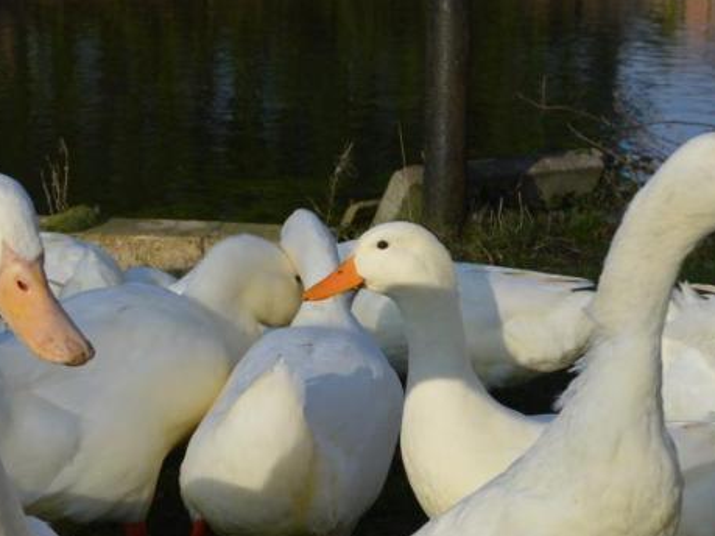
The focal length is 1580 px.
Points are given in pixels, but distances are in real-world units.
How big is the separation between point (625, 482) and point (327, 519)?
1.26m

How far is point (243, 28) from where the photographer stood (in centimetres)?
2058

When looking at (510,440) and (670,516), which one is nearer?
(670,516)

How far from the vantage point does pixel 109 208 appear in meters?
10.1

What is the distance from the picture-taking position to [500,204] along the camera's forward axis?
8450 millimetres

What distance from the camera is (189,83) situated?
15.5 meters

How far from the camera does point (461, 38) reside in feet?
26.1

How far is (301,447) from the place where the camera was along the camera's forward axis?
3.85 m

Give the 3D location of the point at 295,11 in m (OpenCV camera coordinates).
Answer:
(-0.90, -3.72, 22.87)

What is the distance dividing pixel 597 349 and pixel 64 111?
11074 mm

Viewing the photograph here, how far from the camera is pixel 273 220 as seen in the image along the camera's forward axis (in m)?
9.71

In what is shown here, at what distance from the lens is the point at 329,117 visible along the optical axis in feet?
44.6

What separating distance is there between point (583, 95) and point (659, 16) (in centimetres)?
833

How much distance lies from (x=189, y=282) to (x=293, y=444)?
150 cm

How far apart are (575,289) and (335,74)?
1097 centimetres

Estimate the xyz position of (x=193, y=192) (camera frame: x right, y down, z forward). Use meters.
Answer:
(-1.10, -0.51, 10.58)

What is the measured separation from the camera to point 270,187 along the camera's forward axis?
10.7 m

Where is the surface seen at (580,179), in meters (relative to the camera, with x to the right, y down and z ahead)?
(1.24, -0.50, 9.15)

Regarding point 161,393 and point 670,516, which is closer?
point 670,516

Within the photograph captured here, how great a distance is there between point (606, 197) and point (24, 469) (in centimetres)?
567
